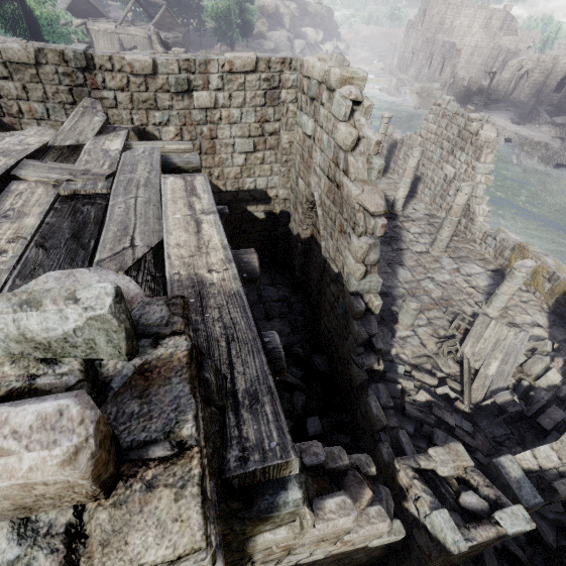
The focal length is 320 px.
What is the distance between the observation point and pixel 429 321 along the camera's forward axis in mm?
11626

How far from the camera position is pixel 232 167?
10.4 metres

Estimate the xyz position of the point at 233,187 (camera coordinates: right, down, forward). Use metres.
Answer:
(-1.67, -3.18, 10.78)

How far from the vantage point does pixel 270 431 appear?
1.91 meters

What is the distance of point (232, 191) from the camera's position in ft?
35.6

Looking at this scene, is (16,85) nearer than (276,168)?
Yes

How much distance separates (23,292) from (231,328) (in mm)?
1423

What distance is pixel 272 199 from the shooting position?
11.5 meters

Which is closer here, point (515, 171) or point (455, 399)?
point (455, 399)

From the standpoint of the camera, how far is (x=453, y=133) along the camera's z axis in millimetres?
16567

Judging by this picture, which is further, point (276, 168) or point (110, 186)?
point (276, 168)

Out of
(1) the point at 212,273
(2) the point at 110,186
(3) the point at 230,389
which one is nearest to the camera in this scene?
(3) the point at 230,389

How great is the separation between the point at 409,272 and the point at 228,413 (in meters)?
13.1

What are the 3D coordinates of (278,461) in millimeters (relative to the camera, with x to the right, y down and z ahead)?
(-26, 995, 1776)

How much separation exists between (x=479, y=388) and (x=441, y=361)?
122cm

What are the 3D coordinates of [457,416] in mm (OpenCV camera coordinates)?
(4494, 3450, 8404)

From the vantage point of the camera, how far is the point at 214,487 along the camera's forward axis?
1553 mm

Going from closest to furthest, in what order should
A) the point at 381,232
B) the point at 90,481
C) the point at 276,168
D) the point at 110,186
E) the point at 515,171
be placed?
the point at 90,481
the point at 110,186
the point at 381,232
the point at 276,168
the point at 515,171

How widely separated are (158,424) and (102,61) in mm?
9622

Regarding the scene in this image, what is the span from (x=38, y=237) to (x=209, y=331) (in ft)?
8.32

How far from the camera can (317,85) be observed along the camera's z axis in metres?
7.99

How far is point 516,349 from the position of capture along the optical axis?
32.4 feet

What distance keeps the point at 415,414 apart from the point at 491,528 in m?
3.34
